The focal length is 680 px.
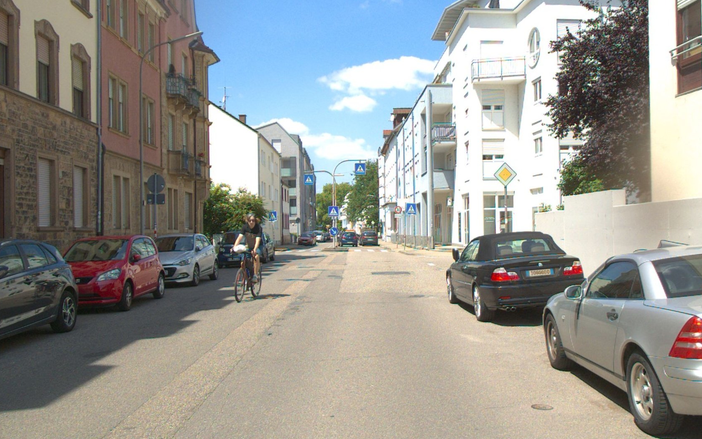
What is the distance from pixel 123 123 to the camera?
26.0 metres

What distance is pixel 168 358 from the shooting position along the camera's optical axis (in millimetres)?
8063

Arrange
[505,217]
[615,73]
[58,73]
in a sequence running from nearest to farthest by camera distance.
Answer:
1. [615,73]
2. [58,73]
3. [505,217]

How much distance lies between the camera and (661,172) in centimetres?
1540

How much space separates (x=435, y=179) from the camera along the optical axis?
150 ft

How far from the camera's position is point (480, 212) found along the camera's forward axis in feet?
130

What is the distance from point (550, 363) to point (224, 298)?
9.37m

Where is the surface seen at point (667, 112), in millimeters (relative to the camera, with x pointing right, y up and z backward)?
(7140, 2300, -15104)

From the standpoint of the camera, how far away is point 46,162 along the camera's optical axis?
1916 centimetres

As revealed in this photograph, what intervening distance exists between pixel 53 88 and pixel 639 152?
16428 millimetres

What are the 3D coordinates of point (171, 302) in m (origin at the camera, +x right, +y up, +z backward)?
(-3.96, -1.74, -14.94)

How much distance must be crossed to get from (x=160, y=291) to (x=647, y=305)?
500 inches

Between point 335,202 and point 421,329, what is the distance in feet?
150

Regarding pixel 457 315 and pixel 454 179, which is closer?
pixel 457 315

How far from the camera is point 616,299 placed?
5.74m

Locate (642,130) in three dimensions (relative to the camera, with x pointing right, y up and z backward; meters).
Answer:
(7.44, 2.17, -17.13)

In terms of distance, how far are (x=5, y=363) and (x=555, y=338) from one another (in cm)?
656

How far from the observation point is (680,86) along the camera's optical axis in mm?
14706

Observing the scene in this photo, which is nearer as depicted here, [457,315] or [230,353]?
[230,353]

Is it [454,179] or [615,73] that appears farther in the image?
[454,179]

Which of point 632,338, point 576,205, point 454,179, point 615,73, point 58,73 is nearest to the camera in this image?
point 632,338

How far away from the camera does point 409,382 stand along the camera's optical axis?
6688 mm

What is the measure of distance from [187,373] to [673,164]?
1216cm
